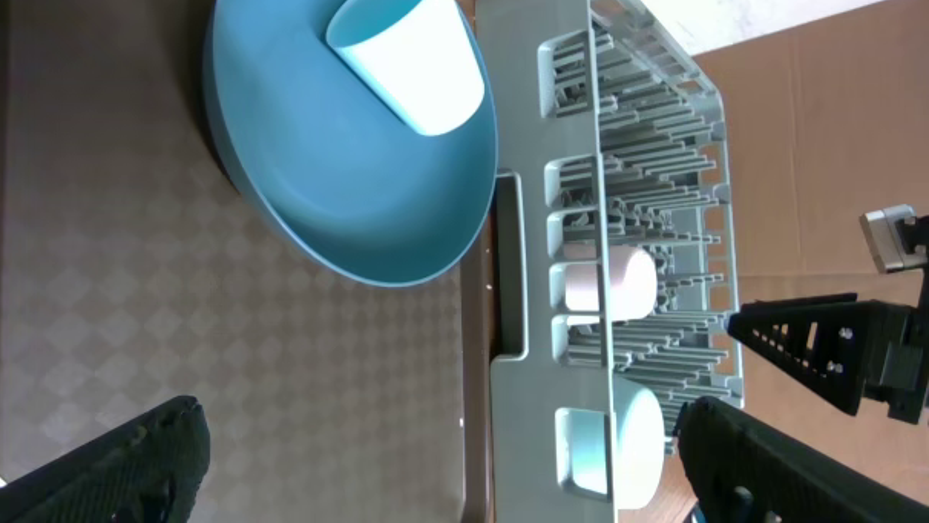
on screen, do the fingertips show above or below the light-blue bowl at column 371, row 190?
Below.
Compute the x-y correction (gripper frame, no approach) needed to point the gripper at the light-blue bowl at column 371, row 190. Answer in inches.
Left 1.8 in, down 1.4 in.
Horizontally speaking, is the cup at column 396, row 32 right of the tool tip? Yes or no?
No.
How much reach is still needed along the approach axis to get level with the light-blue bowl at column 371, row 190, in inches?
9.2 in.
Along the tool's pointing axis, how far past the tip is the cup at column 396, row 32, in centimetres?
22.2 cm.
